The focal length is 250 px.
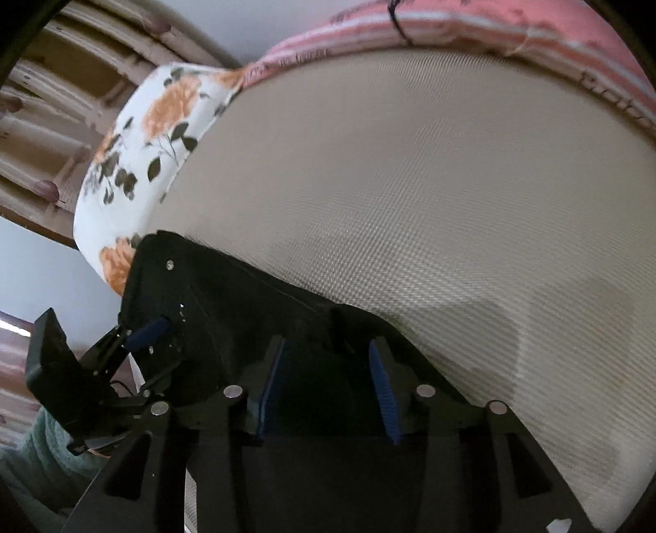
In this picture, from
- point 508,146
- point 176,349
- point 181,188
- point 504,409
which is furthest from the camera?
point 181,188

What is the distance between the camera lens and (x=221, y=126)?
382 mm

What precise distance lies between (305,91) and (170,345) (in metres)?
0.332

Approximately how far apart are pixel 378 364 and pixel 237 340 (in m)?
0.101

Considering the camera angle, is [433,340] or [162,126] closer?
[433,340]

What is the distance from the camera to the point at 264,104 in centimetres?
30.9

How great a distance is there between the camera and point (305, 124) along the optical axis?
0.229m

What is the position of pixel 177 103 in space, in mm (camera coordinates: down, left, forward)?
(-392, 334, 393)

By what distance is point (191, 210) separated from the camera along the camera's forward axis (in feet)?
1.048

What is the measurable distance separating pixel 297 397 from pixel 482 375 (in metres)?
0.098

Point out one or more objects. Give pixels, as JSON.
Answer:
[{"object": "green sleeve", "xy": [46, 460]}, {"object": "wooden headboard", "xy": [62, 124]}]

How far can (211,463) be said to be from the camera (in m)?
0.046

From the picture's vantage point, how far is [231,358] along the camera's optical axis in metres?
0.153

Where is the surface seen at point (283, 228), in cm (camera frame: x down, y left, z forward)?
(-4.0, 3.5, 20.0)

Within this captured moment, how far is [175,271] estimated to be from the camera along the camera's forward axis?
8.36 inches

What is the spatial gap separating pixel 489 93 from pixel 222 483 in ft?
0.869

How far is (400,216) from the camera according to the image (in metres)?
0.148

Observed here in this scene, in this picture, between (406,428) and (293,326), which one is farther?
(293,326)
